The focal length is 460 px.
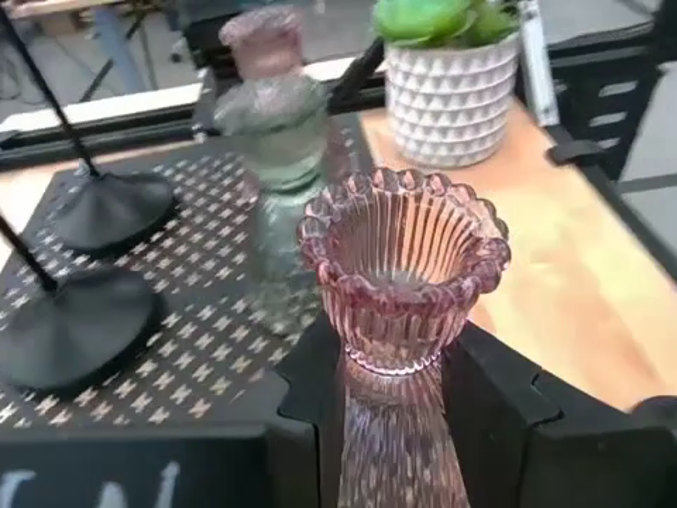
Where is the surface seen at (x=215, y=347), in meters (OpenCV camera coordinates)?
(-0.053, 0.040, 0.196)

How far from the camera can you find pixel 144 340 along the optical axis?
0.201 meters

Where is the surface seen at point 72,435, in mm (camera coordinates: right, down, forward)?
(-21, 14, 36)

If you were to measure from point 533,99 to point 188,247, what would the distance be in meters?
0.480

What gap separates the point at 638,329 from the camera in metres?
0.326

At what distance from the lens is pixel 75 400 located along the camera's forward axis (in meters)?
0.187

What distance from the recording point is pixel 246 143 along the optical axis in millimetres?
152

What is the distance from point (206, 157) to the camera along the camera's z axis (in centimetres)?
31.0

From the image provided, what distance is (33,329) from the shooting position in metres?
0.203

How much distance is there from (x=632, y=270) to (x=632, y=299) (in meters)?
0.033

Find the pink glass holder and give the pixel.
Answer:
(402, 288)

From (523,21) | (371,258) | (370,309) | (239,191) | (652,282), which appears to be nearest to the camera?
(370,309)

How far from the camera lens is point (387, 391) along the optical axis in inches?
3.72

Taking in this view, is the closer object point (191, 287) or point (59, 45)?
point (191, 287)

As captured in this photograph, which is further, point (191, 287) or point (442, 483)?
point (191, 287)

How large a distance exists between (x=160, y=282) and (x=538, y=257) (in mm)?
307

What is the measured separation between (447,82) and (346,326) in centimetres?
40.1

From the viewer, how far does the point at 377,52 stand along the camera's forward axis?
566mm
